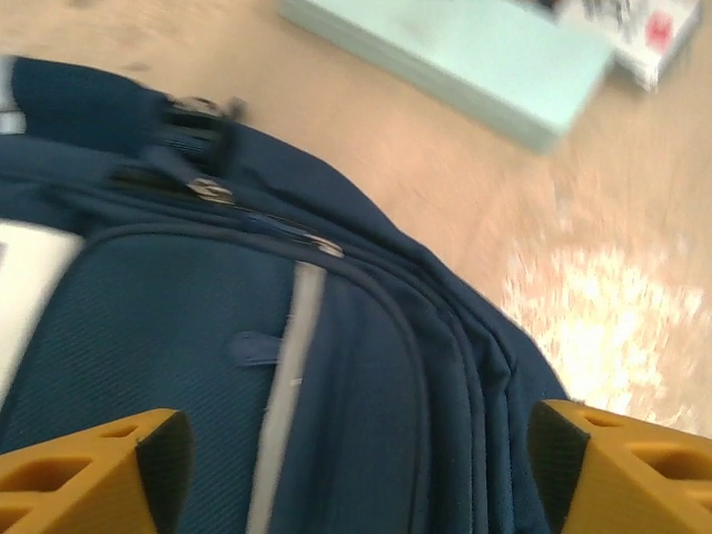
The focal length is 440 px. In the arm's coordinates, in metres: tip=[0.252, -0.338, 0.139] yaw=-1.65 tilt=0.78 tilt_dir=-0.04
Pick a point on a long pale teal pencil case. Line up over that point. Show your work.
Long pale teal pencil case: at (467, 61)
Going straight down, the gripper lands at: (368, 422)
Offset right in the picture ≈ 0.055 m
Offset up in the picture ≈ 0.184 m
Picture right, in the arm's axes = (cos(yaw), sin(yaw)) = (cos(-1.65), sin(-1.65)) = (-0.079, -0.997)
Picture up, in the arm's axes = (-sin(yaw), cos(yaw)) = (0.997, -0.079)
Move = offset right × picture right + offset up × picture up = 0.055 × (-0.079, -0.997) + 0.184 × (0.997, -0.079) = (0.179, -0.069) m
New position = tip + move = (0.252, -0.338) + (0.179, -0.069) = (0.431, -0.407) m
Length of the move = √(0.179² + (-0.069)²) = 0.192 m
Lined up before moving (within 0.02 m)? 0.192 ≥ 0.02, so no
